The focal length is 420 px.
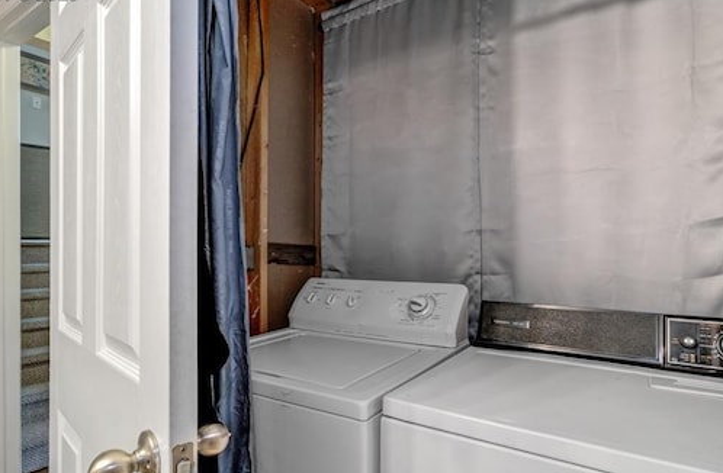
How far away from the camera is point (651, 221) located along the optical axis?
1.32 meters

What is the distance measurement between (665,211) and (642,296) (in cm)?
28

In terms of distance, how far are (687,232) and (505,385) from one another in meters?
0.78

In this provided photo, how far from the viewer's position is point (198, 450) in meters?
0.57

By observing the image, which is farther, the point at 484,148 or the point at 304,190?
the point at 304,190

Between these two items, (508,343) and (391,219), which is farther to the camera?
(391,219)

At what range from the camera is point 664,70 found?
4.33 feet

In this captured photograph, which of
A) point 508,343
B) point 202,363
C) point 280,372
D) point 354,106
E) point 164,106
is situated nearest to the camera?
point 164,106

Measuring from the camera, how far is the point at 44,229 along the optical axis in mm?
2476

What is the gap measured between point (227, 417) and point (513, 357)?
33.7 inches

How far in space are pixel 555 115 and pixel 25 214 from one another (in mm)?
2767

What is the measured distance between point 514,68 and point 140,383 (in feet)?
5.15

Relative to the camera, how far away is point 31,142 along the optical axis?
242cm

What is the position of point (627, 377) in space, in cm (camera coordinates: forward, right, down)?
(107, 70, 37)

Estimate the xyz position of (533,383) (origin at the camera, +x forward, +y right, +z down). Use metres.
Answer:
(1.03, 0.43, 0.37)

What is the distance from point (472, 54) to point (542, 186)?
60 centimetres

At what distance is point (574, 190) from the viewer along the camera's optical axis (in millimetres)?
1449

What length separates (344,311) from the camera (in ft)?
5.40

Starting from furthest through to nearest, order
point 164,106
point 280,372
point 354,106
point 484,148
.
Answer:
point 354,106, point 484,148, point 280,372, point 164,106

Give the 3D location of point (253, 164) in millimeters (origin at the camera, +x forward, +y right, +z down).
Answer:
(1758, -448, -295)

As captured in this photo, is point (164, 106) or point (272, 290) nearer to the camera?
point (164, 106)

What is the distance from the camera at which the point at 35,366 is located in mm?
2376

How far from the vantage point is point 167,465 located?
1.75ft
